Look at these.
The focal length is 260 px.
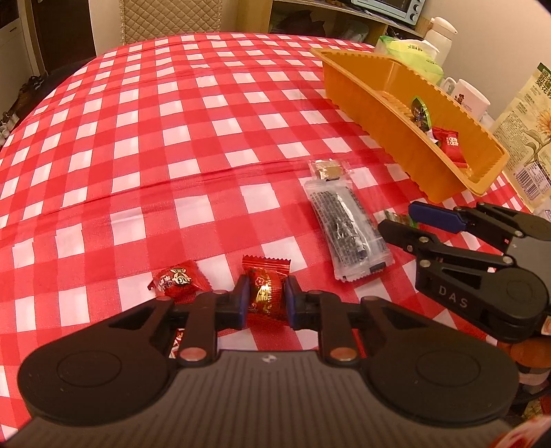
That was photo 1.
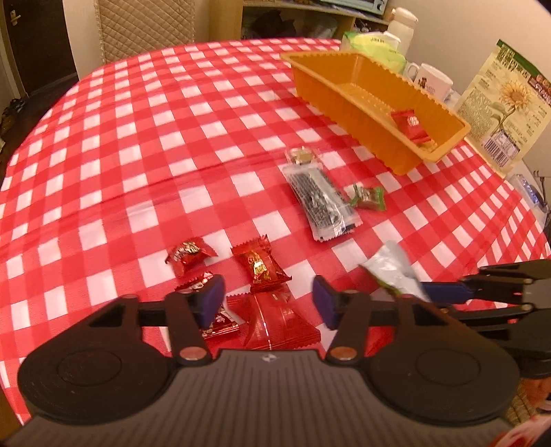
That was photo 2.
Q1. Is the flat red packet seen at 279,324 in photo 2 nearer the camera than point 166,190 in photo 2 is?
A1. yes

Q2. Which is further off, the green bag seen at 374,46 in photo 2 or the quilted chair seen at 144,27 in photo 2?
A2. The quilted chair is more distant.

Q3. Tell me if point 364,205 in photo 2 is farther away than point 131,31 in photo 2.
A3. no

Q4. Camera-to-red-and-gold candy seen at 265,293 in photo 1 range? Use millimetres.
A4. 142 mm, roughly.

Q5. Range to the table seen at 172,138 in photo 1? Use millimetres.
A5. The camera is 245 mm from the table seen at 172,138 in photo 1.

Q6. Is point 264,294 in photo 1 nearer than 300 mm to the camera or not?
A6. yes

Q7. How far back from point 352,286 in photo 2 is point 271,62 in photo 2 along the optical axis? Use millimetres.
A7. 243 mm behind.

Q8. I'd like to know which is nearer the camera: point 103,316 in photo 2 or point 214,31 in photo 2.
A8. I'd say point 103,316 in photo 2.

